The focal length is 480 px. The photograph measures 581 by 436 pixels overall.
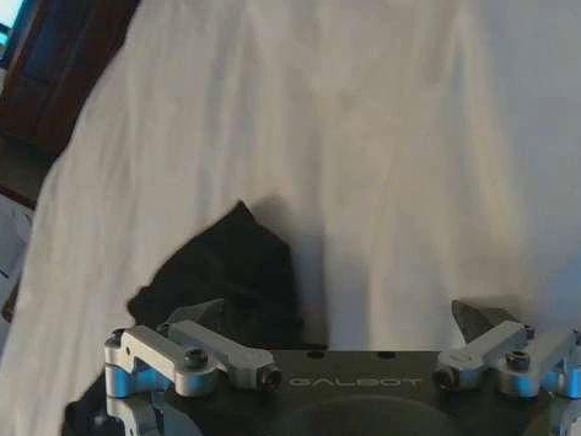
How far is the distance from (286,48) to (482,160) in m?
0.27

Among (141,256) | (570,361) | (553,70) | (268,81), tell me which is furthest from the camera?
(141,256)

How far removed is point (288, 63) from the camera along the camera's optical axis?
1.385ft

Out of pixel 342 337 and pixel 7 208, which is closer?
pixel 342 337

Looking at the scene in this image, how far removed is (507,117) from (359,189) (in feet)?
0.33

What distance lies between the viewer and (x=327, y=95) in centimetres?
35.3

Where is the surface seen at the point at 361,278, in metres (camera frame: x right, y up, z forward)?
(0.039, -0.033, 0.265)

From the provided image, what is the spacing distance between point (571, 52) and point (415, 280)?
0.12m

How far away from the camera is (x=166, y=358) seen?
0.13 meters

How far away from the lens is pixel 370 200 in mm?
278

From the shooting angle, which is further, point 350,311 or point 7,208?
point 7,208

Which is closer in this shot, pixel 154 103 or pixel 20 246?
pixel 154 103

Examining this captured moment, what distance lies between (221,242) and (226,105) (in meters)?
0.20

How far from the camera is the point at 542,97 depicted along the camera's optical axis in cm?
19.7

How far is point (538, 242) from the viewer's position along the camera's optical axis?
184mm

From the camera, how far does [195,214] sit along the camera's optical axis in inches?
18.56

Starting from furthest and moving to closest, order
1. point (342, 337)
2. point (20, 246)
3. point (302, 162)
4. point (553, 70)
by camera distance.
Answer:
point (20, 246) > point (302, 162) > point (342, 337) > point (553, 70)

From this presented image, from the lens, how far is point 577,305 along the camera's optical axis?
16.8 cm

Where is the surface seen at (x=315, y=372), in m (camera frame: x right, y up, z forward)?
(0.007, -0.043, 0.137)

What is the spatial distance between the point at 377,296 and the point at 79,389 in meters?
0.46

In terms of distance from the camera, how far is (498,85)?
217mm

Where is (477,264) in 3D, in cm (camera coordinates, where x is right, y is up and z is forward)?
(8.1, -2.0, 20.5)

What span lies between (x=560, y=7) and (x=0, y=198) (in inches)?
121.75
